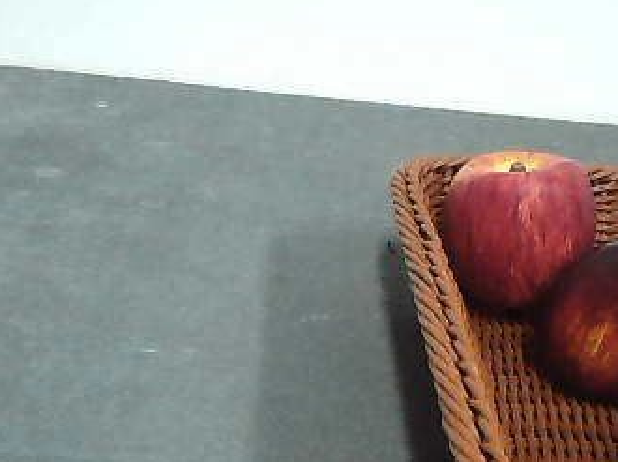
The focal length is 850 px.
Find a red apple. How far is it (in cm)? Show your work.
Location: (517, 219)
Endpoints: (518, 150), (518, 307)
Size in the image = 307 − 150 = 157 px
True size ≈ 7.3 cm
Distance = focal length × true size ÷ size in the image = 850 × 7.3 ÷ 157 = 39.5 cm
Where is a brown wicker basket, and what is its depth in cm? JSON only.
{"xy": [538, 453], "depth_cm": 32.0}
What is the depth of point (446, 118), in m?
0.696
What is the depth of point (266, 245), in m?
0.469
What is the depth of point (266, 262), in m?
0.451
